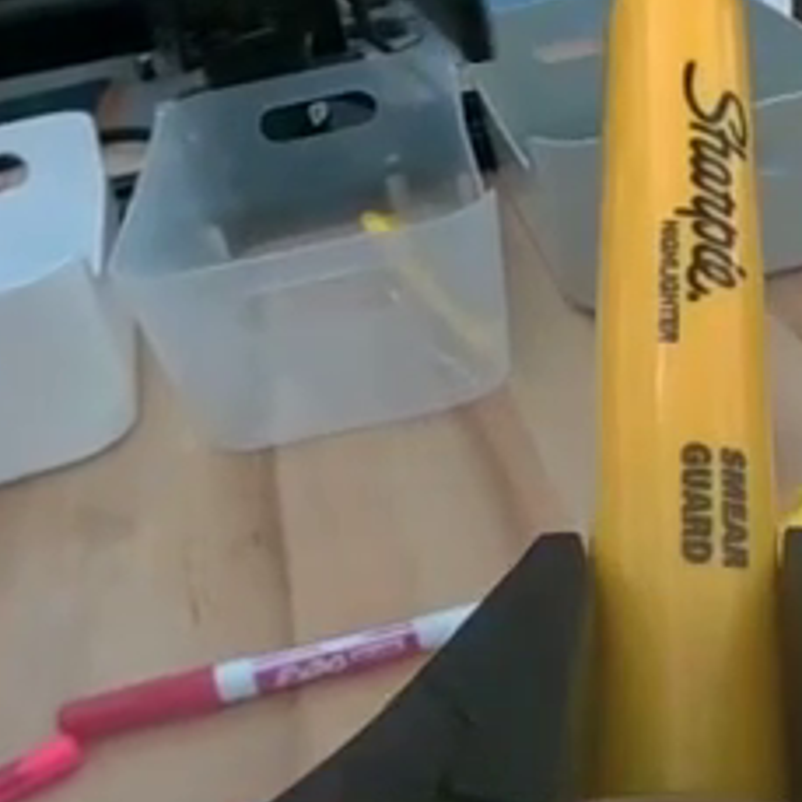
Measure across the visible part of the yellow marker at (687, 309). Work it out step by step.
True span ≈ 1.7 cm
Opposite edges: (597, 309), (761, 309)
Span in the image = 761 − 597 = 164 px
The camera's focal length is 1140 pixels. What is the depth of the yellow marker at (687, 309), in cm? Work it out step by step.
Depth = focal length × true span ÷ span in the image = 1140 × 1.7 ÷ 164 = 11.8 cm
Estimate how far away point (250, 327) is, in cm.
39.8
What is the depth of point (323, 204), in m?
0.570
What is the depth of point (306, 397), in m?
0.418
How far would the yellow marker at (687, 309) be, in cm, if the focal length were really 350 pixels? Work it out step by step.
Depth = focal length × true span ÷ span in the image = 350 × 1.7 ÷ 164 = 3.6 cm
